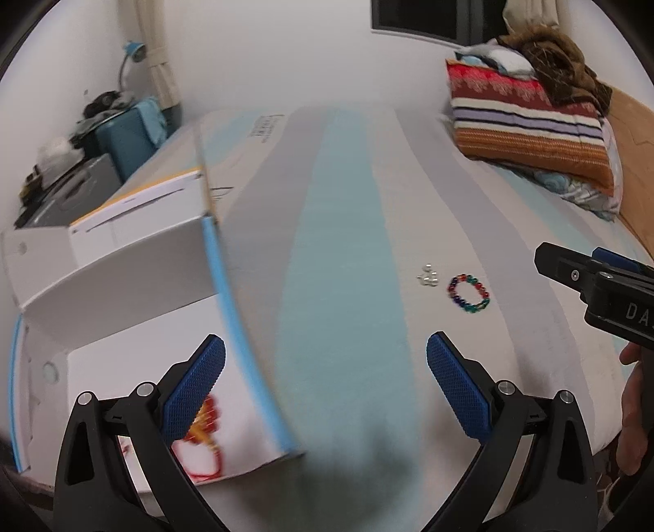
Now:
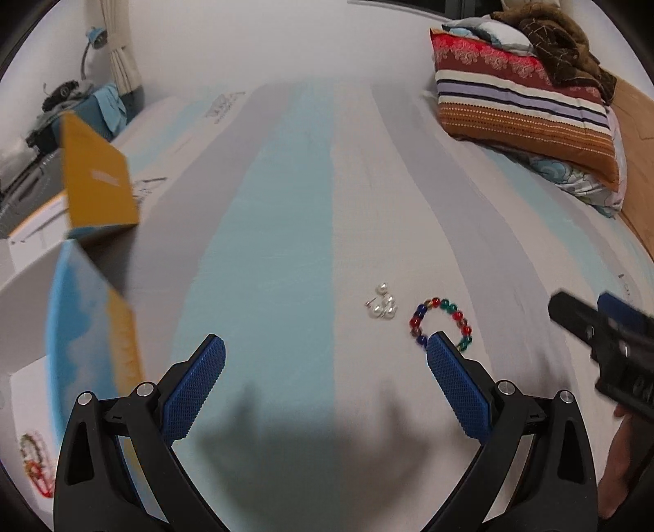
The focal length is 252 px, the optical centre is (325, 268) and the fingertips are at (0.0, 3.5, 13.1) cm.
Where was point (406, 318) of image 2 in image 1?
[445, 285]
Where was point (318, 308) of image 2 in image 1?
[387, 279]
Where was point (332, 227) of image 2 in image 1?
[386, 227]
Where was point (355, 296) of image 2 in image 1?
[410, 272]
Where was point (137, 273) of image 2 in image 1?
[231, 260]
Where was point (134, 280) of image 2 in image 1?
[231, 264]
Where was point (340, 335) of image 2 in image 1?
[404, 296]
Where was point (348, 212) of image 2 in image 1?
[395, 217]
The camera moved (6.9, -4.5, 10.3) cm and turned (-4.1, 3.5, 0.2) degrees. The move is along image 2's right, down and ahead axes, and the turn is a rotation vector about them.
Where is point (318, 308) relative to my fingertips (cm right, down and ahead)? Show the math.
In image 1: (387, 279)
Lens distortion: small
With the camera's turn undone = (387, 279) rotated by (4.1, -3.5, -0.2) degrees = (371, 261)
Parallax in x = 371 - 318 = 53 px
Pixels from centre = 371 - 325 = 46 px
Depth = (focal length · move right - pixels from centre · move ahead) / parallax = (252 · 6.9 - 46 · 10.3) / 53 = (1738.8 - 473.8) / 53 = 1265 / 53 = 23.9 cm
Right of the camera = (x - centre x) · depth / focal length = (318 - 325) · 23.9 / 252 = -0.7 cm
Down from the camera = (y - centre y) · depth / focal length = (308 - 268) · 23.9 / 252 = 3.8 cm
From the fingertips = (right, down, depth) - fingertips = (-0.7, 3.8, 23.9) - (0.0, 3.5, 13.1) = (-0.7, 0.3, 10.8) cm
Between the fingers? no
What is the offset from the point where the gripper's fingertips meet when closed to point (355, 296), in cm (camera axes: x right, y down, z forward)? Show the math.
In image 1: (410, 272)
Lens distortion: small
With the camera's turn undone = (410, 272) rotated by (4.1, -3.5, -0.2) degrees = (393, 254)
Parallax in y = 254 - 296 = -42 px
Pixels from centre = 254 - 268 = -14 px
Depth = (focal length · move down - pixels from centre · move ahead) / parallax = (252 · (-4.5) - (-14) · 10.3) / (-42) = (-1134 - (-144.2)) / (-42) = -989.8 / (-42) = 23.6 cm
Right of the camera = (x - centre x) · depth / focal length = (355 - 325) · 23.6 / 252 = 2.8 cm
Down from the camera = (y - centre y) · depth / focal length = (296 - 268) · 23.6 / 252 = 2.6 cm
From the fingertips = (right, down, depth) - fingertips = (2.8, 2.6, 23.6) - (0.0, 3.5, 13.1) = (2.8, -0.9, 10.5) cm
Between the fingers? no
